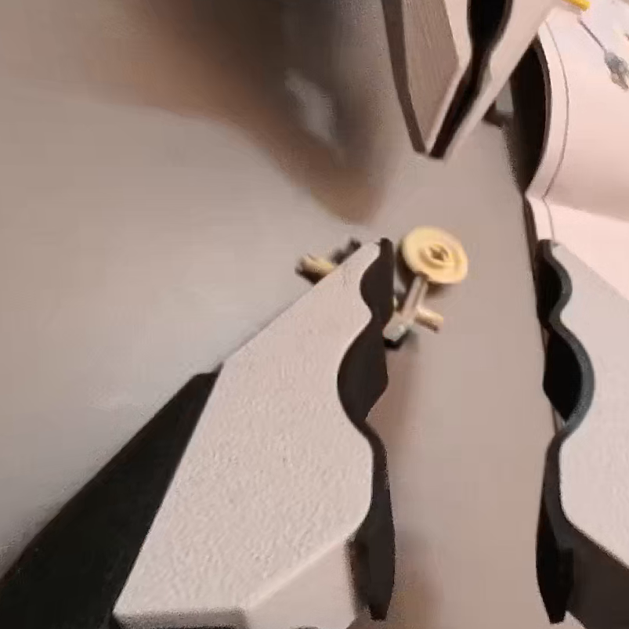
est. distance point [409, 57] to point [66, 74] (cm) = 8.1
real distance point [199, 54] to point [23, 457] (cm) = 10.9
point [323, 82] camera depth (cm) = 19.5
point [66, 74] camera range (cm) = 16.7
depth of point [199, 54] (cm) = 18.1
estimated depth of point [409, 57] (cm) = 14.7
point [23, 457] depth value (cm) = 13.9
viewer distance to point [248, 399] (cm) = 9.3
